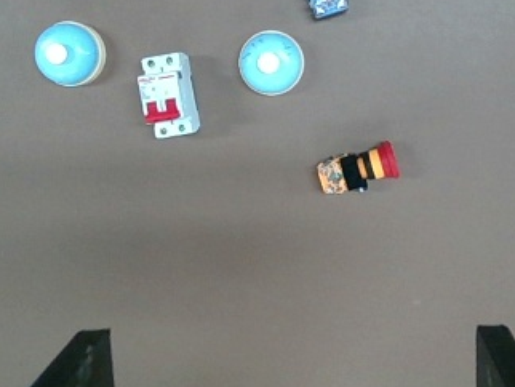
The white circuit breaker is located 42.7 cm from the end effector's fingertips.
